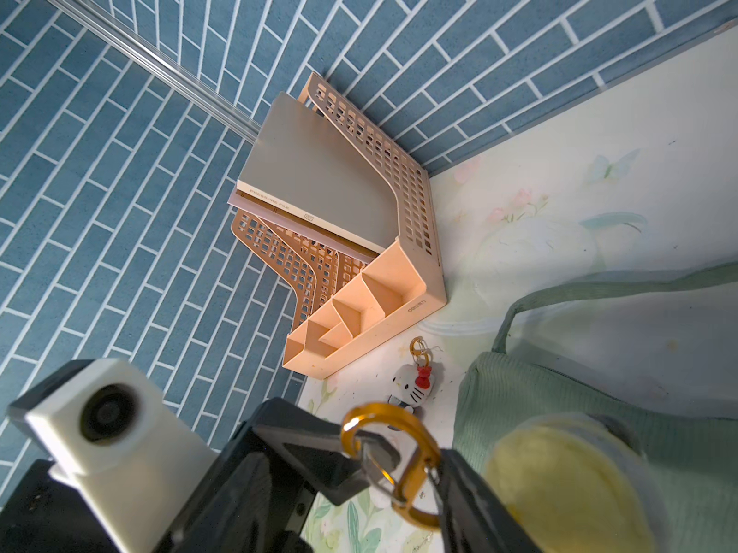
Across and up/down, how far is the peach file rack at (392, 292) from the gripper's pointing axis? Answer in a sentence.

In the gripper frame, pointing the fingers straight at the peach file rack at (392, 292) calls for a shift of 75mm right and 141mm down.

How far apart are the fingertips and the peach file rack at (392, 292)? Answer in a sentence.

The gap between the jaw tips and the peach file rack at (392, 292) is about 409mm.

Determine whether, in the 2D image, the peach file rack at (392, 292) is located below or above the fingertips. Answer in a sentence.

The peach file rack at (392, 292) appears above the fingertips in the 2D image.

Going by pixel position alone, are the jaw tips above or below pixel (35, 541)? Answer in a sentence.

The jaw tips appear above pixel (35, 541) in the photo.

